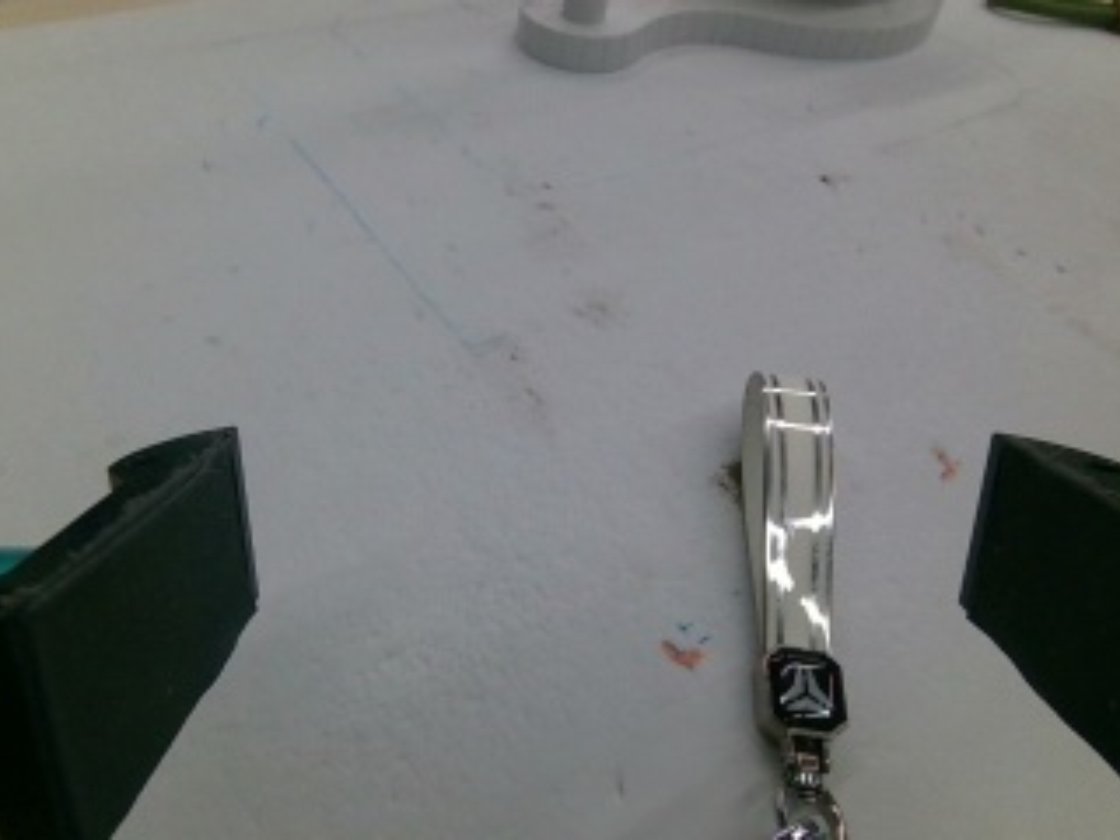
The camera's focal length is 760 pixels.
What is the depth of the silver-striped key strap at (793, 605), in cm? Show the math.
Physical span ≈ 1.6 cm
Edge pixels: (754, 607), (831, 604)
Span in the image = sqrt((831 - 754)^2 + (607 - 604)^2) = 77 px
Depth = focal length * physical span / span in the image = 760 * 1.6 / 77 = 15.8 cm
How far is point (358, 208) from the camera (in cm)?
26.0
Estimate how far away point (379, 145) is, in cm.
28.6
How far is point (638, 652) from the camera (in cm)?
16.7
